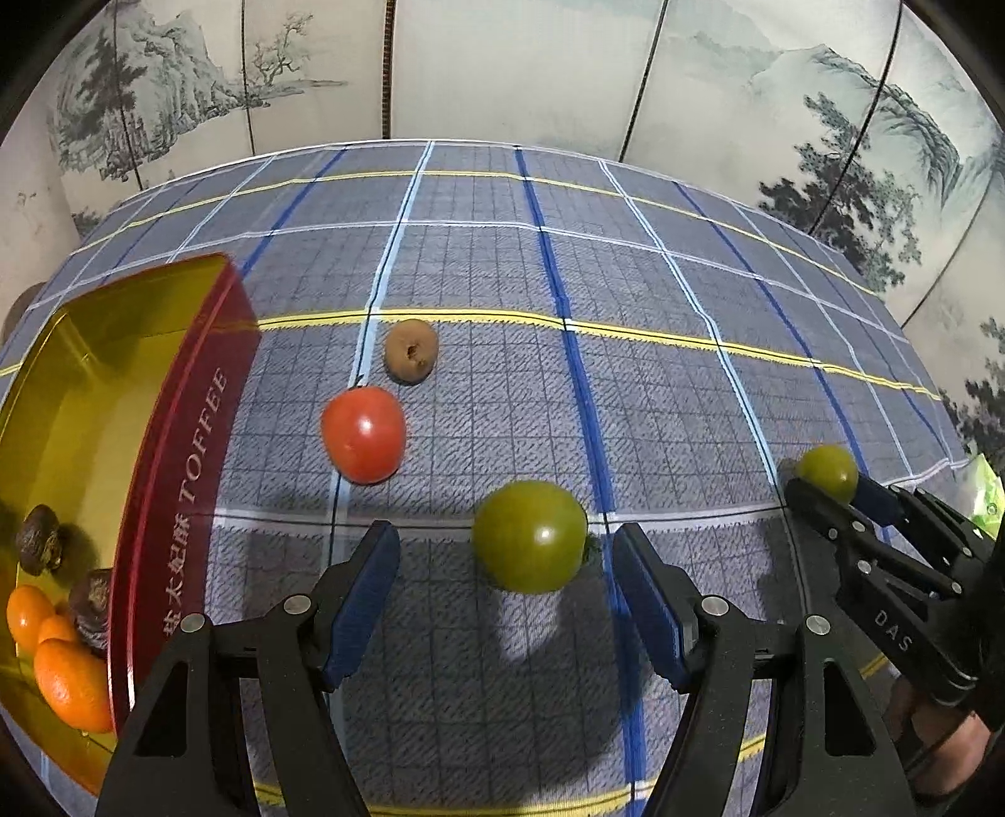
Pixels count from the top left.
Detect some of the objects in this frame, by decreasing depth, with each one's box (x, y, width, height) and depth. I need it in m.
- brown round nut: [384, 319, 54, 66]; 0.154 m
- red tomato: [320, 386, 86, 99]; 0.123 m

